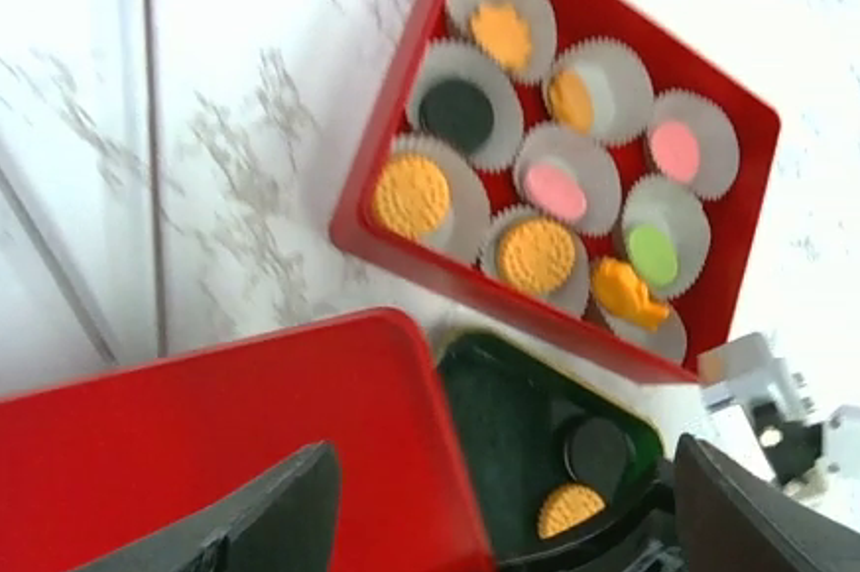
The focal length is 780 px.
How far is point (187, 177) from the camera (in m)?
0.399
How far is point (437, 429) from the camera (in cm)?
27.9
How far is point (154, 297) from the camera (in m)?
0.390
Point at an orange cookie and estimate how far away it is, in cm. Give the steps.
Location: (536, 248)
Opposite edges: (496, 256), (573, 256)
Apparent size = 573 - 496 = 77 px
Actual size ≈ 4.9 cm
Distance from the camera = focal length · actual size / apparent size = 780 · 4.9 / 77 = 49.6 cm
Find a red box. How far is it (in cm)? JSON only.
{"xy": [589, 12], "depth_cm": 47.4}
